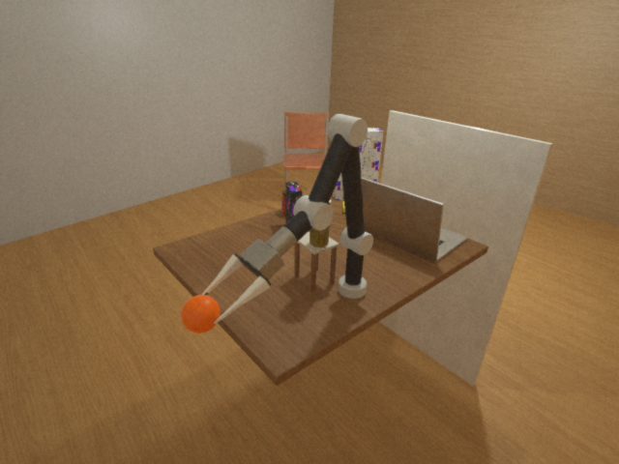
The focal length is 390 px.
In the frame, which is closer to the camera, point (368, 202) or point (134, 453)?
point (368, 202)

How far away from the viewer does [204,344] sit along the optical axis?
213.7 centimetres

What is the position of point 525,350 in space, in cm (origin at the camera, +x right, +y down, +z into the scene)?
(120.0, 65.7, 215.9)

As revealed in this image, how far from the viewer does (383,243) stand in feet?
4.498

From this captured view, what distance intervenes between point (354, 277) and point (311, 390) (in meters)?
1.047

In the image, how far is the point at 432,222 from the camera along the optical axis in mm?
1185

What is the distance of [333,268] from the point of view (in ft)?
3.664

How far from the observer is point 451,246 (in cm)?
133.8

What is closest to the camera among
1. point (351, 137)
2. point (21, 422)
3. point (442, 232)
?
point (351, 137)

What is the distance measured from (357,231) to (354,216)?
0.160ft

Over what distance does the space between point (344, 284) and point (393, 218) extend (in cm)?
33.7

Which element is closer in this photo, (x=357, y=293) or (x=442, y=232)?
(x=357, y=293)

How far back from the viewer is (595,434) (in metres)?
1.715

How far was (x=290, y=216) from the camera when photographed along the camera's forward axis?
1.361 meters

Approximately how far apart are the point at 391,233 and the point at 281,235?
0.624 m

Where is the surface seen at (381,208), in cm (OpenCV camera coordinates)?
(24.3, -8.0, 131.0)

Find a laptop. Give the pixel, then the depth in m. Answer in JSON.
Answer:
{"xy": [407, 221], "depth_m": 1.255}

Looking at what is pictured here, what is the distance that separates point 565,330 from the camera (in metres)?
2.316
